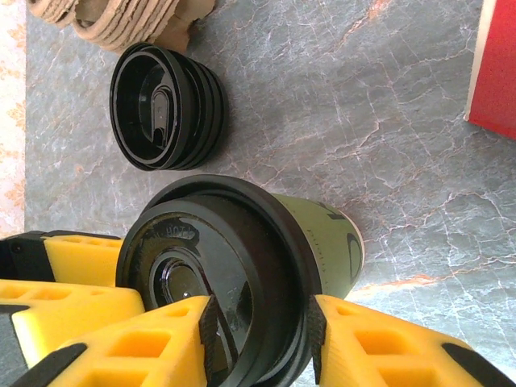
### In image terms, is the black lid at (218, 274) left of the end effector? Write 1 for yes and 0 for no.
1

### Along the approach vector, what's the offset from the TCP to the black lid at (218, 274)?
~1.6 cm.

